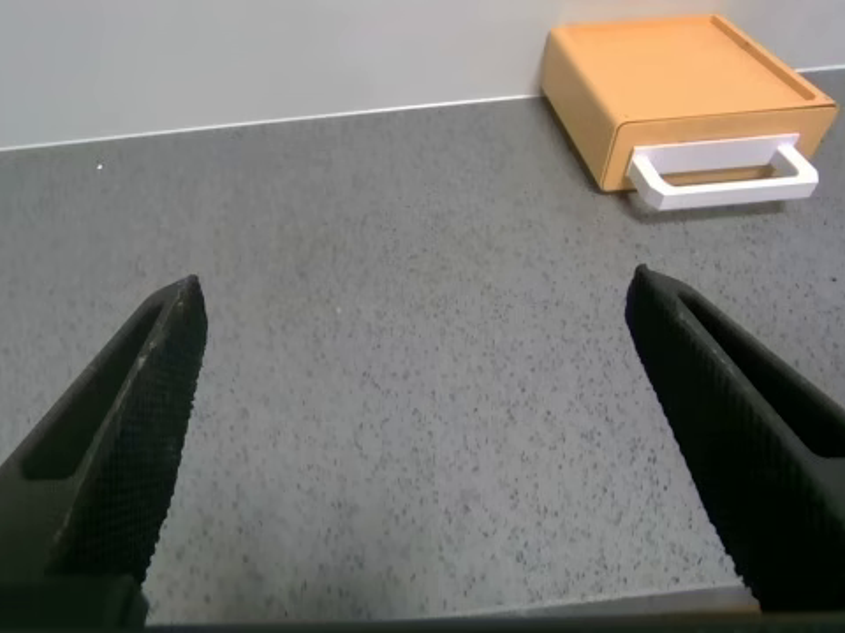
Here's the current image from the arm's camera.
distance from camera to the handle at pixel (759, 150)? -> Looks like 51.3 centimeters.
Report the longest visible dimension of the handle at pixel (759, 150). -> Somewhere around 15.0 centimeters.
